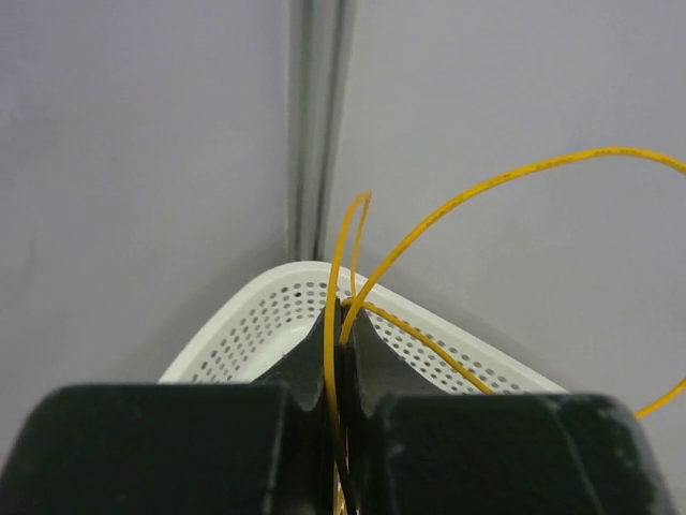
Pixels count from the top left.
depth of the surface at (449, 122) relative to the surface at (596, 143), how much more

2.0 inches

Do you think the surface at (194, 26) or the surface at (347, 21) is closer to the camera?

the surface at (194, 26)

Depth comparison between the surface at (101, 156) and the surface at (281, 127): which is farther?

the surface at (281, 127)

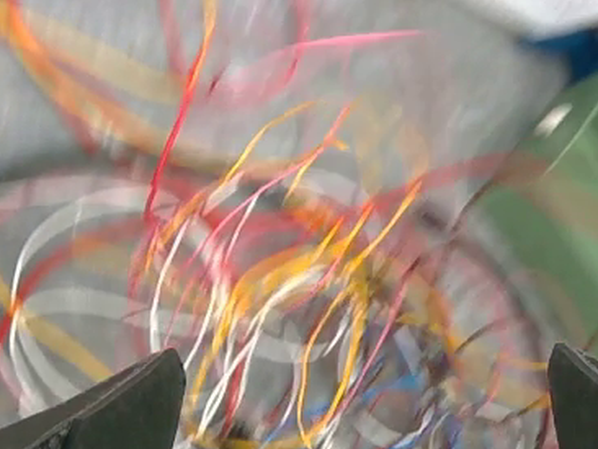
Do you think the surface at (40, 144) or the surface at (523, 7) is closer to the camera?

the surface at (40, 144)

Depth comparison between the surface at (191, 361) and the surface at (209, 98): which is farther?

the surface at (209, 98)

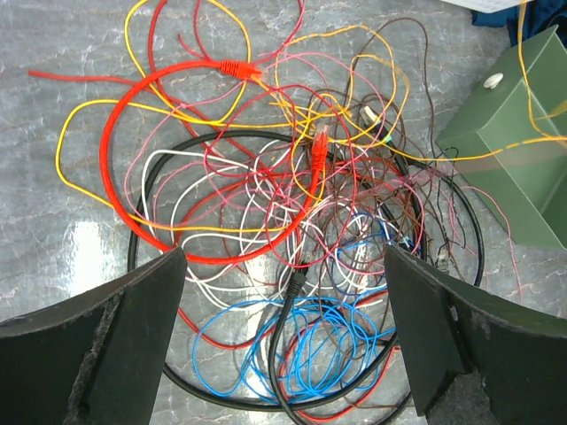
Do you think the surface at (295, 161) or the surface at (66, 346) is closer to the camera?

the surface at (66, 346)

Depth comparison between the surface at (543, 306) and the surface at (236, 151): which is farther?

the surface at (543, 306)

